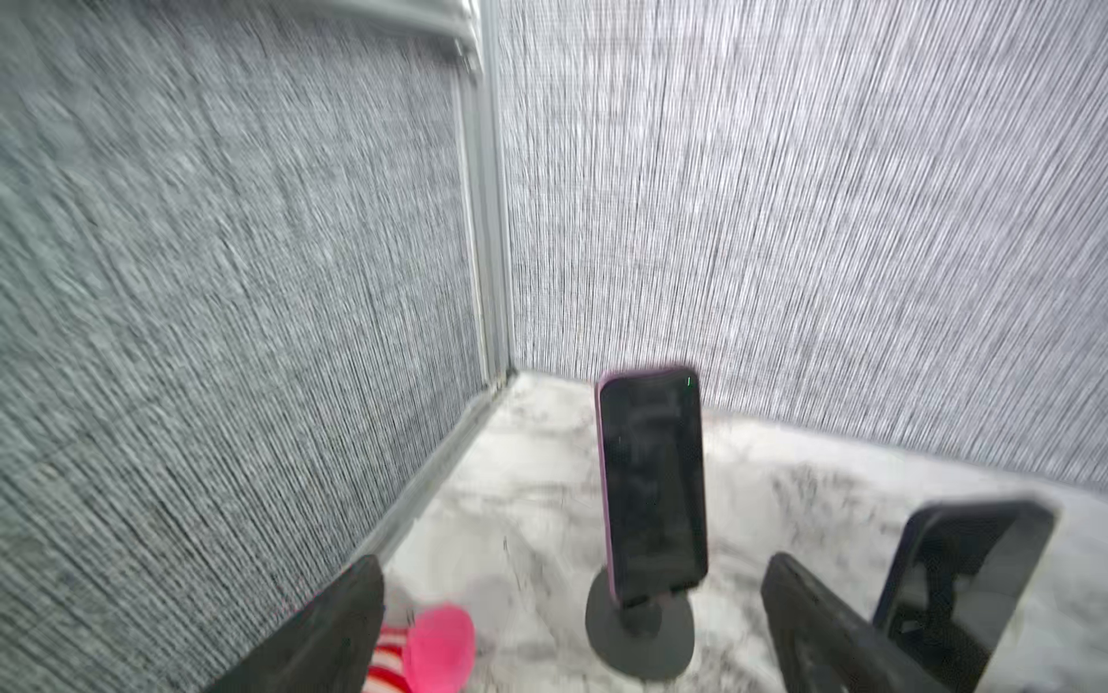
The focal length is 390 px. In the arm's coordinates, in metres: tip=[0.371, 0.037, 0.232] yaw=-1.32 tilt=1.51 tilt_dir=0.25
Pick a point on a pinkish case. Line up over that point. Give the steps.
Pinkish case: pixel (651, 486)
Where the gripper would land: below the picture
Gap right in the picture ≈ 0.059 m
Gap up in the picture ≈ 0.120 m
Picture right, in the arm's axes = (cos(yaw), sin(yaw)) = (cos(-1.32), sin(-1.32)) = (0.248, -0.969)
Picture up, in the arm's axes = (-sin(yaw), cos(yaw)) = (0.969, 0.248)
Move = gap right · picture right + gap up · picture up = 0.059 · (0.248, -0.969) + 0.120 · (0.969, 0.248) = (0.131, -0.027) m
New position = tip + move = (0.371, 0.037) + (0.131, -0.027) = (0.502, 0.010) m
Length of the move = √(0.131² + (-0.027)²) = 0.134 m
Already lined up (within 0.02 m)? 0.134 ≥ 0.02, so no
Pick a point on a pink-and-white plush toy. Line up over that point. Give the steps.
Pink-and-white plush toy: pixel (438, 648)
Where the gripper would land: below the picture
Gap right in the picture ≈ -0.067 m
Gap up in the picture ≈ 0.054 m
Picture right, in the arm's axes = (cos(yaw), sin(yaw)) = (cos(-1.32), sin(-1.32)) = (0.248, -0.969)
Picture up, in the arm's axes = (-sin(yaw), cos(yaw)) = (0.969, 0.248)
Move = gap right · picture right + gap up · picture up = -0.067 · (0.248, -0.969) + 0.054 · (0.969, 0.248) = (0.036, 0.078) m
New position = tip + move = (0.371, 0.037) + (0.036, 0.078) = (0.407, 0.115) m
Length of the move = √(0.036² + 0.078²) = 0.086 m
Already lined up (within 0.02 m)? 0.086 ≥ 0.02, so no
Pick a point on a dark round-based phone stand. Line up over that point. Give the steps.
Dark round-based phone stand: pixel (637, 629)
Where the gripper would land: below the picture
Gap right in the picture ≈ 0.060 m
Gap up in the picture ≈ 0.099 m
Picture right, in the arm's axes = (cos(yaw), sin(yaw)) = (cos(-1.32), sin(-1.32)) = (0.248, -0.969)
Picture up, in the arm's axes = (-sin(yaw), cos(yaw)) = (0.969, 0.248)
Move = gap right · picture right + gap up · picture up = 0.060 · (0.248, -0.969) + 0.099 · (0.969, 0.248) = (0.111, -0.034) m
New position = tip + move = (0.371, 0.037) + (0.111, -0.034) = (0.482, 0.003) m
Length of the move = √(0.111² + (-0.034)²) = 0.116 m
Already lined up (within 0.02 m)? 0.116 ≥ 0.02, so no
